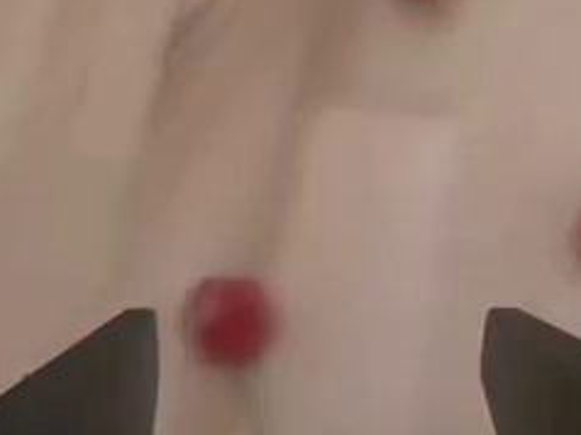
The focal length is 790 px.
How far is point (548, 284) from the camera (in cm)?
20.3
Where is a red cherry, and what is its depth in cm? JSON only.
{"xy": [228, 311], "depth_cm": 20.2}
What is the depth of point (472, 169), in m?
0.219
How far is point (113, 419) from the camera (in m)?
0.081
